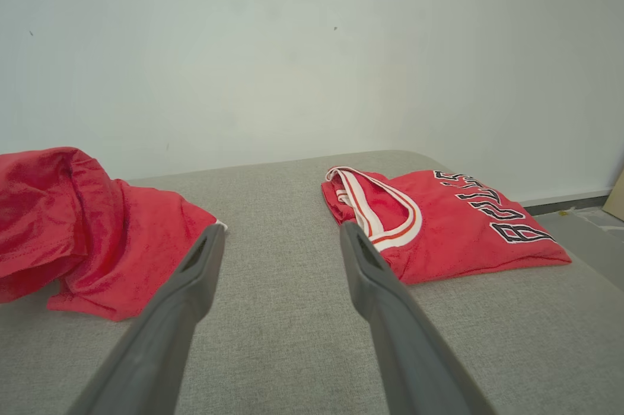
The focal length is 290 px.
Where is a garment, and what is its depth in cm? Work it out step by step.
Pixel: (75, 227)
Edges: (60, 309), (96, 160)
Size in the image = √((96 - 60)² + (309 - 160)²) = 153 px
Real size ≈ 12.4 cm
Distance = focal length · real size / size in the image = 290 · 12.4 / 153 = 23.5 cm
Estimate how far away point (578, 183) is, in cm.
81.9
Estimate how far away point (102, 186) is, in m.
0.241
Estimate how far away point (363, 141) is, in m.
0.681
